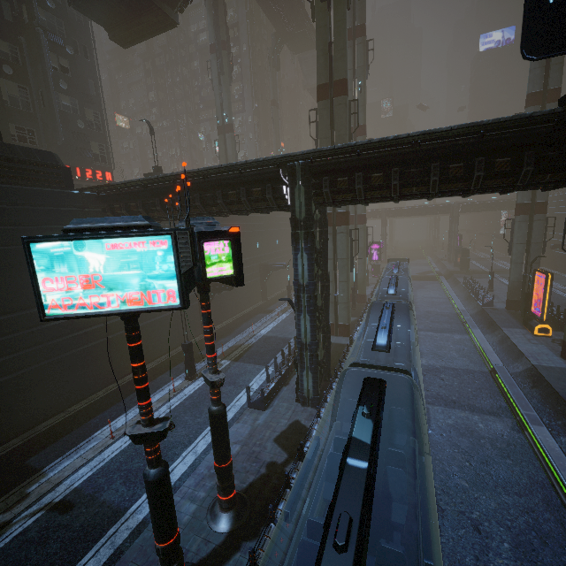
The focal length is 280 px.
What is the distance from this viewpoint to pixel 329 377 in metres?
16.8

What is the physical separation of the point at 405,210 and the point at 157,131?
186 feet

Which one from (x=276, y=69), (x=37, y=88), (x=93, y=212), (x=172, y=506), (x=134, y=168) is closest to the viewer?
(x=172, y=506)

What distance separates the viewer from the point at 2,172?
43.7 feet

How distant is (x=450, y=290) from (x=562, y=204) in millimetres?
24717

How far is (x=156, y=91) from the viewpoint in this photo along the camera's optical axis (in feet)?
199

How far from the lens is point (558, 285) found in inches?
1431

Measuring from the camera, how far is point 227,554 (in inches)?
325

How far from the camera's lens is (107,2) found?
20.8 meters

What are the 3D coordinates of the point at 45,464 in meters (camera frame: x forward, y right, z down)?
(11.98, -10.05, 7.69)

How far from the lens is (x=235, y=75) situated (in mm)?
52875

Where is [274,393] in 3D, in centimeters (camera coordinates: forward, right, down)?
(1577, -47, 618)

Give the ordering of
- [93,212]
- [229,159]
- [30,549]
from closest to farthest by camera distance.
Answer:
[30,549], [93,212], [229,159]

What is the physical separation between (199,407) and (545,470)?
1566cm

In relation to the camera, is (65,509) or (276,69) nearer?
(65,509)

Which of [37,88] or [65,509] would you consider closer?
[65,509]

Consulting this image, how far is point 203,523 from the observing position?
362 inches

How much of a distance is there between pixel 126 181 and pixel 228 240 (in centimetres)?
1113

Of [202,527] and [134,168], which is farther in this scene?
[134,168]

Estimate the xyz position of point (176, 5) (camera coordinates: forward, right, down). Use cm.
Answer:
(2198, -828, -2154)

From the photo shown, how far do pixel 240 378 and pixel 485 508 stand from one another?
1294 centimetres

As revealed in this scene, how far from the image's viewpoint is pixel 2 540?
29.6 ft

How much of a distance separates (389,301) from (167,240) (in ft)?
47.1
